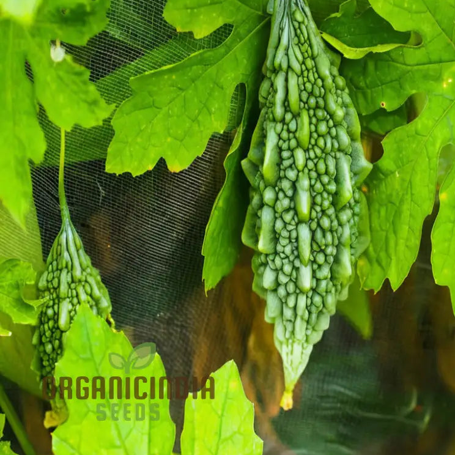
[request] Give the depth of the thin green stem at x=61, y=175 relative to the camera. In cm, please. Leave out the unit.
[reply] 31.0
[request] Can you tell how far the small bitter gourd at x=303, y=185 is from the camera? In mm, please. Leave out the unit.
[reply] 282
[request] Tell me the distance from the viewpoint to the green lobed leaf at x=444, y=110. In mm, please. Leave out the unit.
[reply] 299
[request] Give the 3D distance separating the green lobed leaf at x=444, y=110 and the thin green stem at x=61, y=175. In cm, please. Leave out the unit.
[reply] 13.8
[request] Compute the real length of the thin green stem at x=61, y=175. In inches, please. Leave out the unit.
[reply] 1.3
